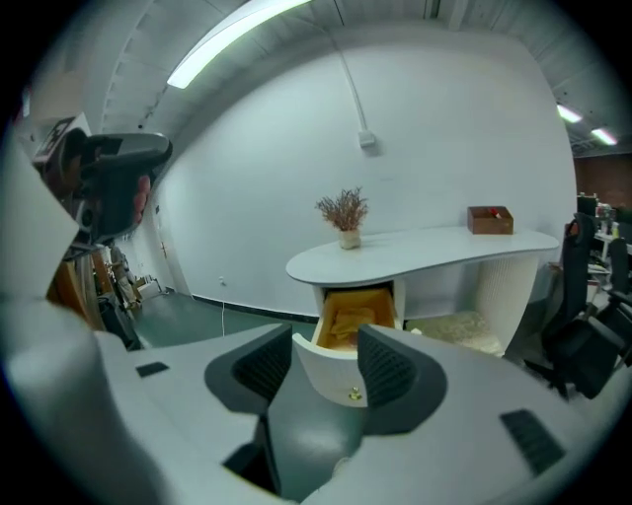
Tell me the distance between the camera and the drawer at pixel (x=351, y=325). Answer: The camera's distance to the drawer at pixel (x=351, y=325) comes out to 48.7 centimeters.
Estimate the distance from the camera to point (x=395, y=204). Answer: The scene depth at point (x=395, y=204) is 82.5 centimeters.
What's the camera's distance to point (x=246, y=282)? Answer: The image puts point (x=246, y=282) at a depth of 141.3 centimeters.
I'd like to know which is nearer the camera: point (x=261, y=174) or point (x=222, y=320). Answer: Looking at point (x=261, y=174) and point (x=222, y=320), the camera sits closer to point (x=261, y=174).
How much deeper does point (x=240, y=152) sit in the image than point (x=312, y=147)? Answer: The extra depth of point (x=240, y=152) over point (x=312, y=147) is 17.8 centimeters.
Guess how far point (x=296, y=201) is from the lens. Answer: The image puts point (x=296, y=201) at a depth of 102.0 centimeters.
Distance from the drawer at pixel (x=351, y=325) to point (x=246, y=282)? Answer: The 3D distance between point (x=246, y=282) and the drawer at pixel (x=351, y=325) comes to 126.6 centimeters.
